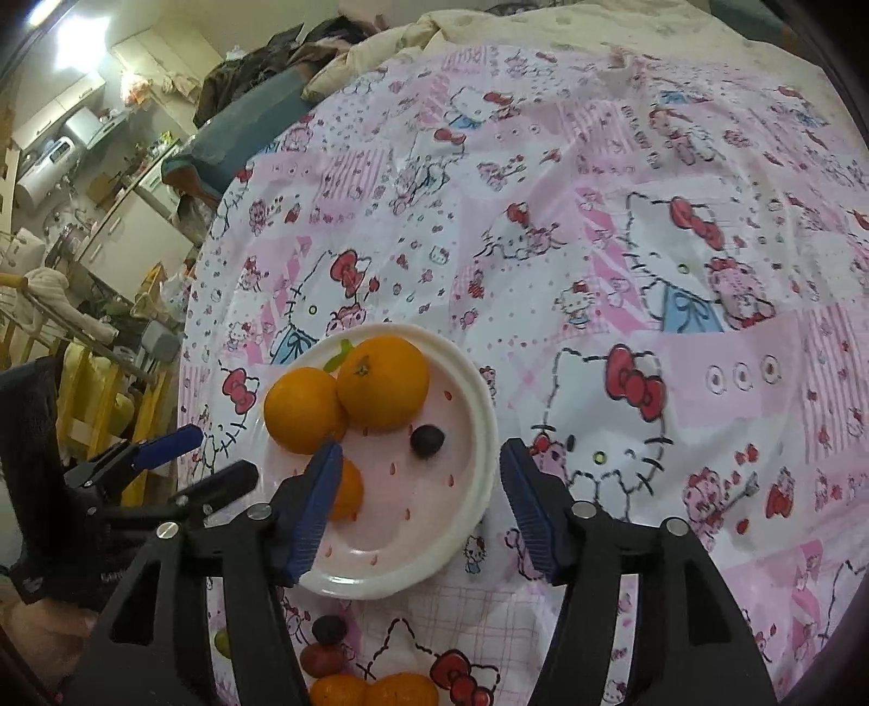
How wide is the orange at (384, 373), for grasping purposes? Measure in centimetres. 5.9
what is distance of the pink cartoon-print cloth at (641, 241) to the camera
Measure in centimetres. 20.2
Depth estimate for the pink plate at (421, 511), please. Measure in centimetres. 19.8
